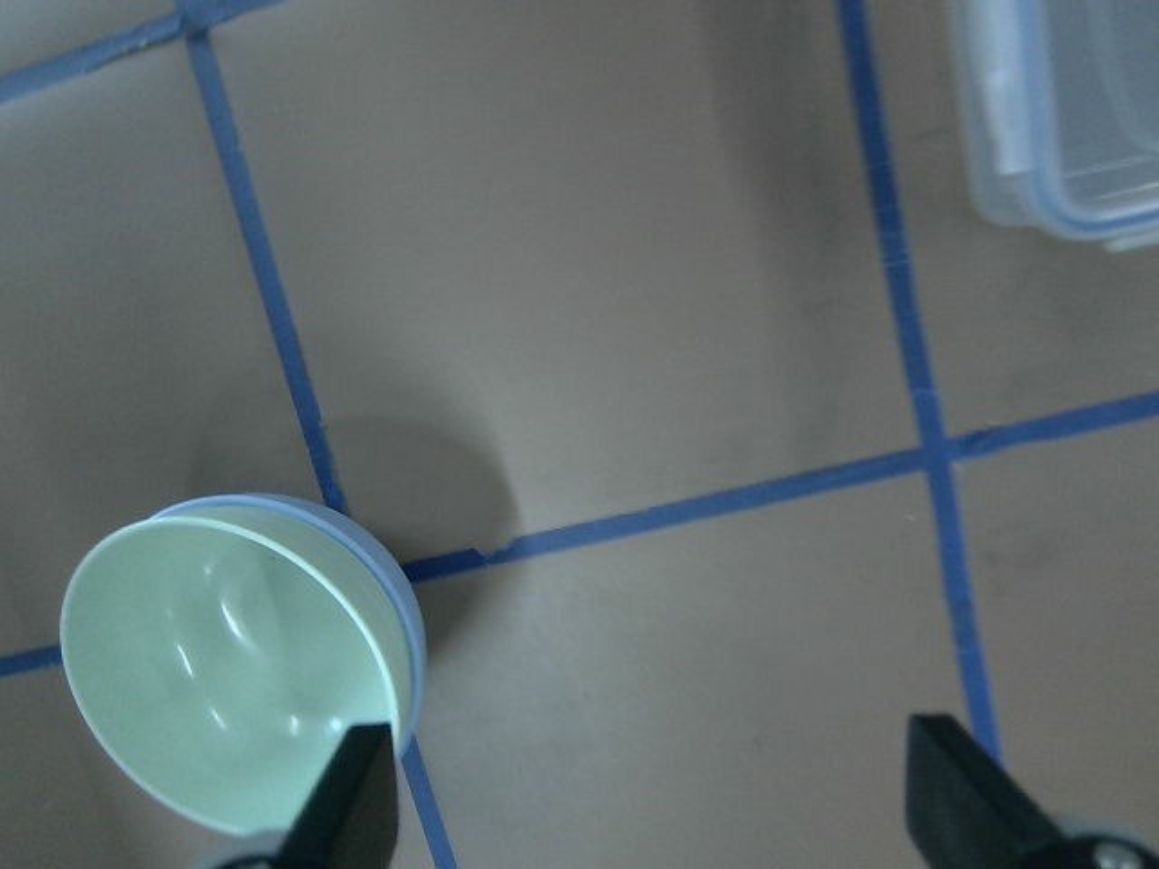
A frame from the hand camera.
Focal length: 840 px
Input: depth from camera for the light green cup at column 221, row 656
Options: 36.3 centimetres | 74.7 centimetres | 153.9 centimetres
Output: 36.3 centimetres
